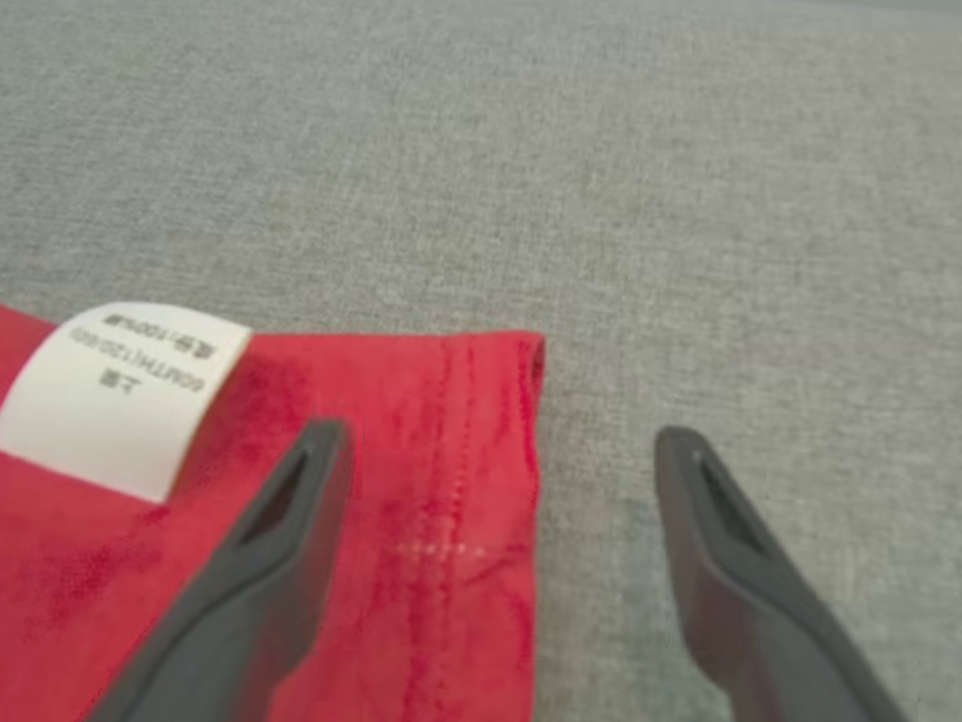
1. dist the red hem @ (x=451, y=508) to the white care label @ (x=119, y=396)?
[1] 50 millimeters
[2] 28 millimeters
1
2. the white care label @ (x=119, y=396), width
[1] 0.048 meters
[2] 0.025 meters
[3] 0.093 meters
2
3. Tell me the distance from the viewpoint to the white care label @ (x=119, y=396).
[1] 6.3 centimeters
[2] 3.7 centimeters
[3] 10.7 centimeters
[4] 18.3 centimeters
3
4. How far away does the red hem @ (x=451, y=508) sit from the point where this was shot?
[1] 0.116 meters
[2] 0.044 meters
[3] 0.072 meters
1
